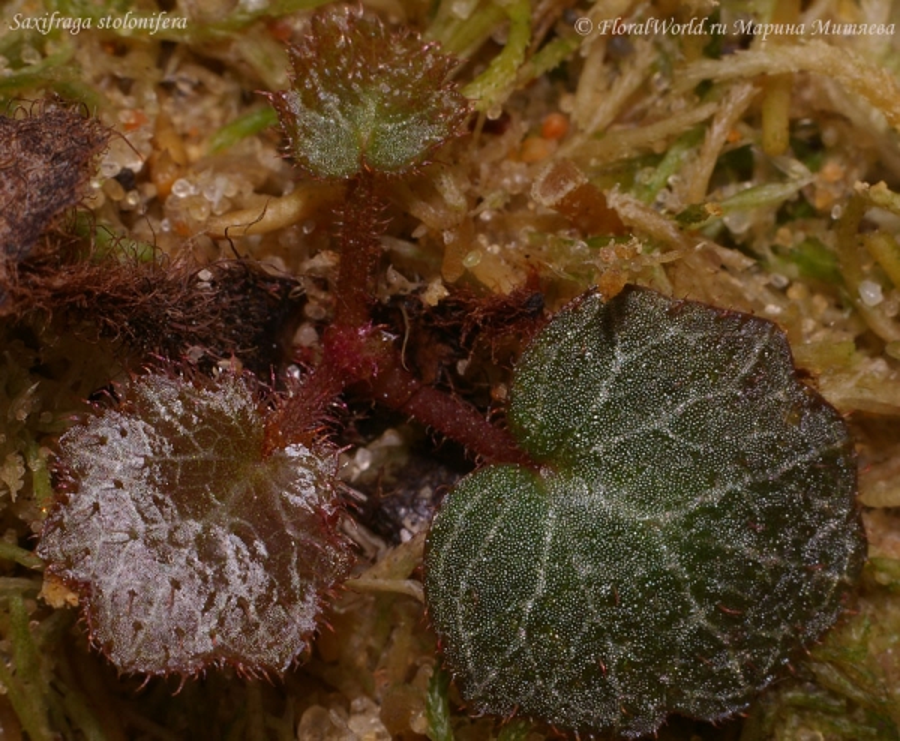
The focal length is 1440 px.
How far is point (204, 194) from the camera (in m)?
0.048
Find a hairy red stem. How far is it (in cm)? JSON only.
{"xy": [359, 252], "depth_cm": 4.5}
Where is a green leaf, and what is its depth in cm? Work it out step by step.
Position in the image: (647, 521)
Endpoints: (503, 714), (782, 336)
Span in pixels = √((782 - 503)² + (714 - 336)²) = 470 px
True span ≈ 1.4 cm
Distance from the camera = focal length · true span / span in pixels = 1440 · 1.4 / 470 = 4.3 cm
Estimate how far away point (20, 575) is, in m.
0.046
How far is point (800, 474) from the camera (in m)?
0.044
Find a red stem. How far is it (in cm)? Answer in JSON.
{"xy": [444, 414], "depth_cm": 4.6}
